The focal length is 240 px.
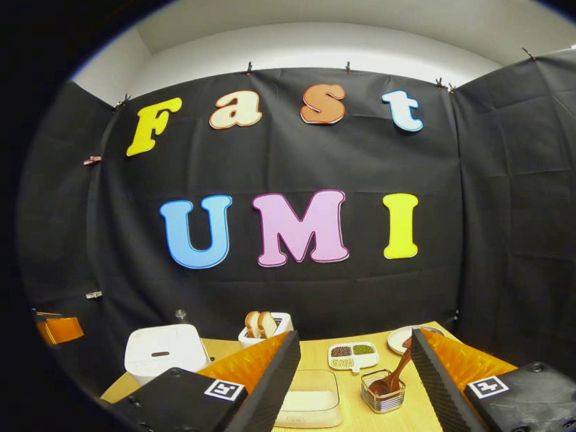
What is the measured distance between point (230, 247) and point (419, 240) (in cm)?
78.1

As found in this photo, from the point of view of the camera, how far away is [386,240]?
2.807 ft

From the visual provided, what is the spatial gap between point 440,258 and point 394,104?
0.900 metres

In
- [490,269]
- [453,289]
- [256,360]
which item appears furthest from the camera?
[453,289]

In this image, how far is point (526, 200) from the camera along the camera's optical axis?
1.764ft

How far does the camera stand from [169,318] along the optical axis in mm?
831

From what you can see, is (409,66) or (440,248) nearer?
(440,248)

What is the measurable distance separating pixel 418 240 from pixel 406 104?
0.805 metres

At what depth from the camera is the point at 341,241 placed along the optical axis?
858 mm

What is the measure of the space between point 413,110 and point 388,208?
2.098 ft

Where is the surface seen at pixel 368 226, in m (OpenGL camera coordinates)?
(0.316, -0.047, -0.862)

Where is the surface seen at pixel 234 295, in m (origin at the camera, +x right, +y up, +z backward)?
(-0.229, -0.344, -0.849)

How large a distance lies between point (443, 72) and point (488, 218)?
4.131 feet

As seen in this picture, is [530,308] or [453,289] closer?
[530,308]

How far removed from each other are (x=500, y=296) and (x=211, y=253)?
4.028 feet

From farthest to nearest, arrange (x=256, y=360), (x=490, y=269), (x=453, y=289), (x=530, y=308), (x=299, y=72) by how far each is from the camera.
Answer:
(x=299, y=72) > (x=453, y=289) > (x=490, y=269) > (x=530, y=308) > (x=256, y=360)

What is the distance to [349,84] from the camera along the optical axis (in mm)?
947

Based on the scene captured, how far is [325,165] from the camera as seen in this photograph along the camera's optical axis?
0.892 meters

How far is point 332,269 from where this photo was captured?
84.9cm

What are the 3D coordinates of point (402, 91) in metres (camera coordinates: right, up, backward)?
(0.552, 0.799, -0.966)

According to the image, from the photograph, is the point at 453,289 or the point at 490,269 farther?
the point at 453,289

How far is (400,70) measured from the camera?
1.026 metres

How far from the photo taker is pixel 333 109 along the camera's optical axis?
0.929 m
